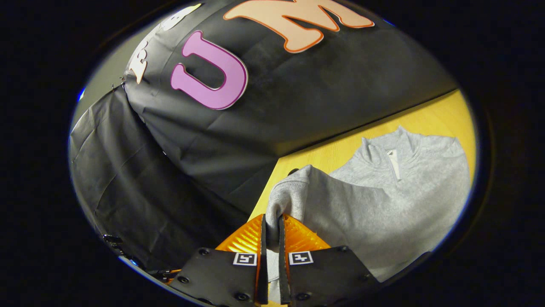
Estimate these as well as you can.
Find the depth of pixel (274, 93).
35.5 centimetres
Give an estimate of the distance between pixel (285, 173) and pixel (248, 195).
26.0 centimetres
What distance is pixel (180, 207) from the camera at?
50.8 centimetres
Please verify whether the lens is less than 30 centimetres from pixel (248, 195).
no
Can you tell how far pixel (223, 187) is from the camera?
61.6 centimetres
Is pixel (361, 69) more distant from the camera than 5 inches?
yes
